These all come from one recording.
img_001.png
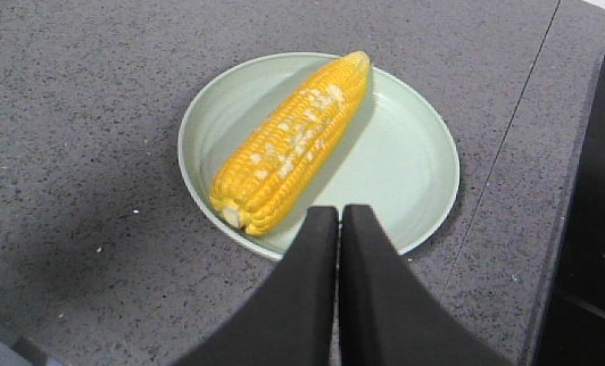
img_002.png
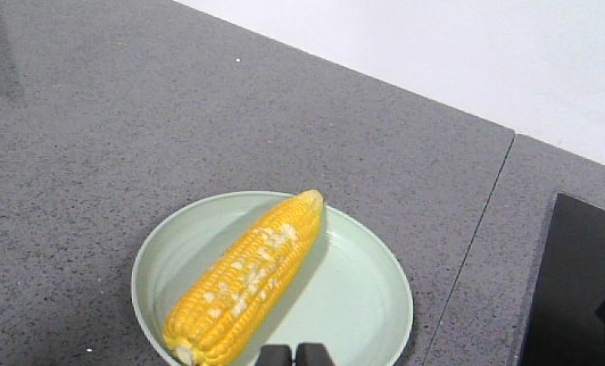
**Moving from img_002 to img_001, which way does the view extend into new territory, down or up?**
down

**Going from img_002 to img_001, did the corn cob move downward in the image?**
no

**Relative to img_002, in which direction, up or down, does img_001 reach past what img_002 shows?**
down

